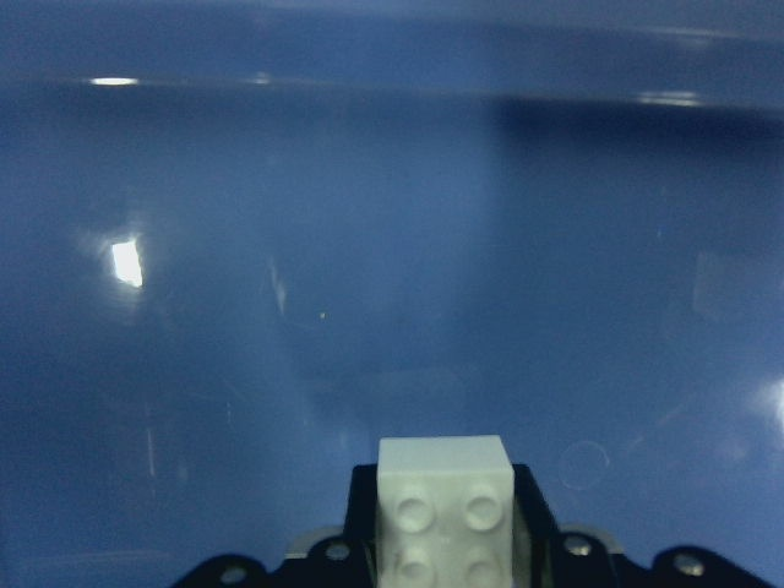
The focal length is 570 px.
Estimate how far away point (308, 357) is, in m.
0.159
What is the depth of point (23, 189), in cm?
14.1
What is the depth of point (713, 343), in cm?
17.4
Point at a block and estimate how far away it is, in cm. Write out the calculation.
Location: (445, 486)
Endpoints: (377, 512), (511, 512)
Size in pixels = 511 - 377 = 134 px
True size ≈ 3.2 cm
Depth = focal length × true size / size in pixels = 570 × 3.2 / 134 = 13.6 cm
